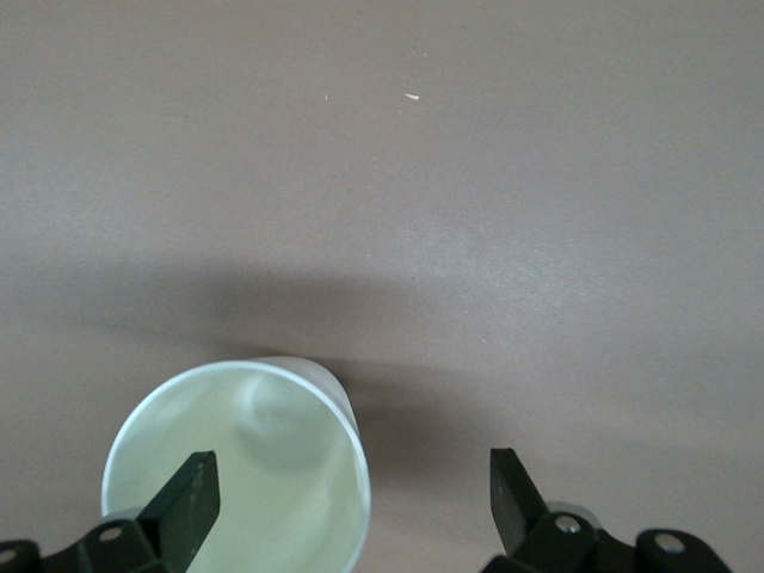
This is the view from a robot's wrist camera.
fingertips → the cup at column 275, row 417 (mm): 58
